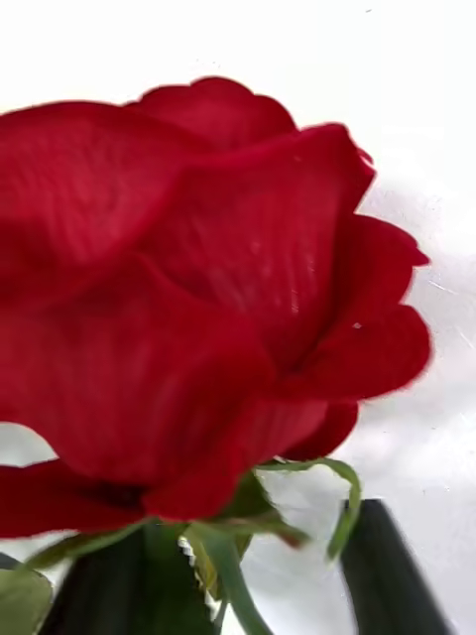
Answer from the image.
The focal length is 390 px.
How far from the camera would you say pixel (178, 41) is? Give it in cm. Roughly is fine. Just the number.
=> 10
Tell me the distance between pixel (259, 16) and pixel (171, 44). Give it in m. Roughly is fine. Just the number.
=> 0.02
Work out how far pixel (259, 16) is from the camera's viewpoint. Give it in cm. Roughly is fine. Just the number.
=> 9
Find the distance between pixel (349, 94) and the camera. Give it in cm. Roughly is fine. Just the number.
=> 9
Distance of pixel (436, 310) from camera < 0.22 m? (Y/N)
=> Y
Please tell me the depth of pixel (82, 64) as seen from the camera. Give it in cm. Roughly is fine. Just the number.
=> 10
